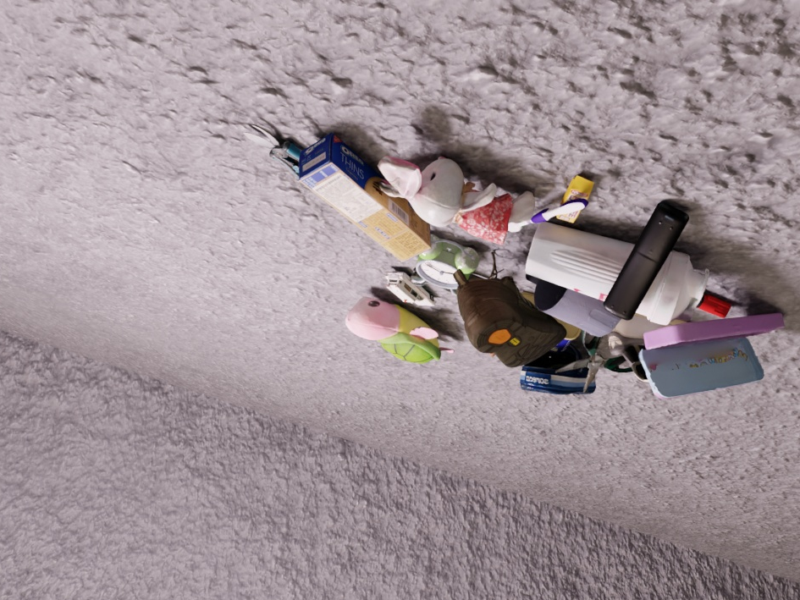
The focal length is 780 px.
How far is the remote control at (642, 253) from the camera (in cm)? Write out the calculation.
Edge pixels: (677, 205), (616, 315)
Real size parallel to the image plane ≈ 14.9 cm
Size in pixels = √((677 − 616)² + (315 − 205)²) = 126 px
Distance from the camera = focal length × real size ÷ size in pixels = 780 × 14.9 ÷ 126 = 92.2 cm
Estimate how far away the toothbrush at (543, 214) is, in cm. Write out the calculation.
Edge pixels: (507, 228), (588, 202)
Real size parallel to the image plane ≈ 10.3 cm
Size in pixels = √((588 − 507)² + (228 − 202)²) = 85 px
Distance from the camera = focal length × real size ÷ size in pixels = 780 × 10.3 ÷ 85 = 94.5 cm
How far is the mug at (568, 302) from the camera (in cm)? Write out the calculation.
Edge pixels: (527, 277), (621, 320)
Real size parallel to the image plane ≈ 14.8 cm
Size in pixels = √((621 − 527)² + (320 − 277)²) = 103 px
Distance from the camera = focal length × real size ÷ size in pixels = 780 × 14.8 ÷ 103 = 112.1 cm
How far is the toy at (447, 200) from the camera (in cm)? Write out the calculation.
Edge pixels: (377, 164), (522, 225)
Real size parallel to the image plane ≈ 18.9 cm
Size in pixels = √((522 − 377)² + (225 − 164)²) = 157 px
Distance from the camera = focal length × real size ÷ size in pixels = 780 × 18.9 ÷ 157 = 93.9 cm
